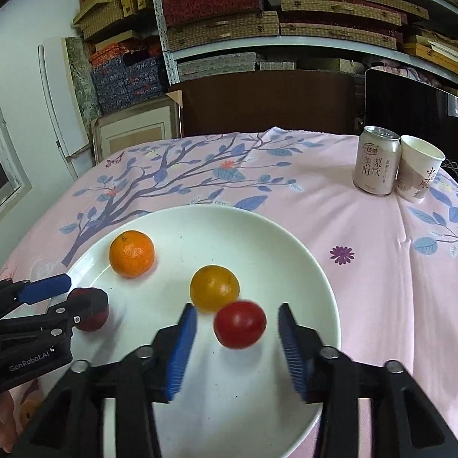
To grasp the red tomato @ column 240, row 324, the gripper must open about 3 cm.
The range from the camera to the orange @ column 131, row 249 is 19 cm.
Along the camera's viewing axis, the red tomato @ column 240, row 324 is 12 cm out.
